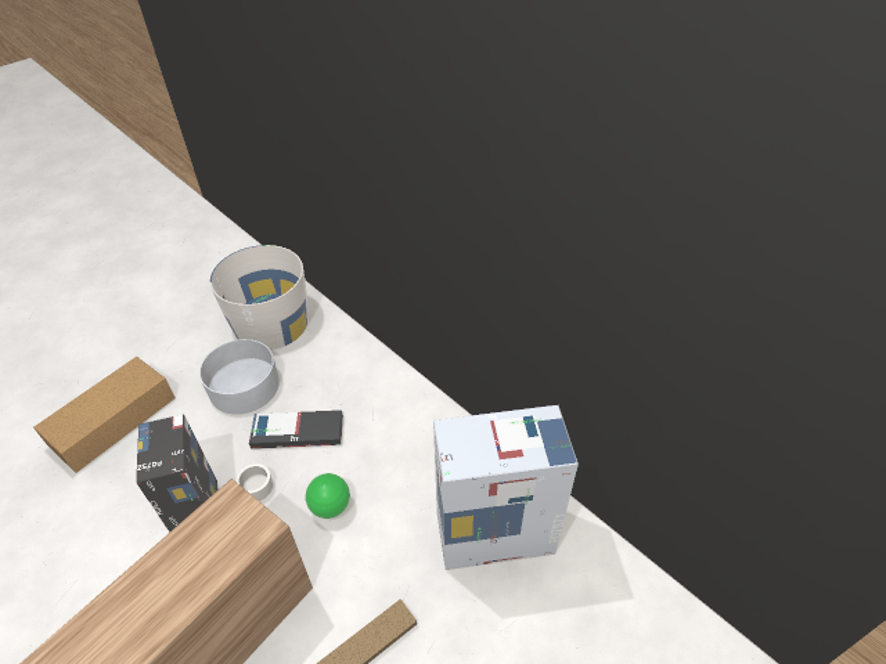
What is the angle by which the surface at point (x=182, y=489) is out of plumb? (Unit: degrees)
0 deg.

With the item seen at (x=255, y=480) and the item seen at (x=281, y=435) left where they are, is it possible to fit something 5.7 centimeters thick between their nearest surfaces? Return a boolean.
False

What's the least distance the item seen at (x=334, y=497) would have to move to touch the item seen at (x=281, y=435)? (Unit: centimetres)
4.8 centimeters.

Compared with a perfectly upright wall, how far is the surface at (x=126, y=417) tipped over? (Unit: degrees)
1 deg.

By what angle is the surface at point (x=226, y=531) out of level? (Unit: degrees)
0 deg.

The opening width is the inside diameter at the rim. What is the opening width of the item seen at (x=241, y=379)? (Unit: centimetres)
7.4 centimeters.

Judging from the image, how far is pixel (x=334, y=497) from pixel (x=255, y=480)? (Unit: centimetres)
9.5 centimeters.

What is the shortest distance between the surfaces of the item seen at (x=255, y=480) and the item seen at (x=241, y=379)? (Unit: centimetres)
7.7 centimeters.

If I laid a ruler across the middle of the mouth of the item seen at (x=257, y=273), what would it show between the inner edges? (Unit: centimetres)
9.7 centimeters.

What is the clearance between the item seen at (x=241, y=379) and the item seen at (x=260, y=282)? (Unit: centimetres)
1.1 centimeters.

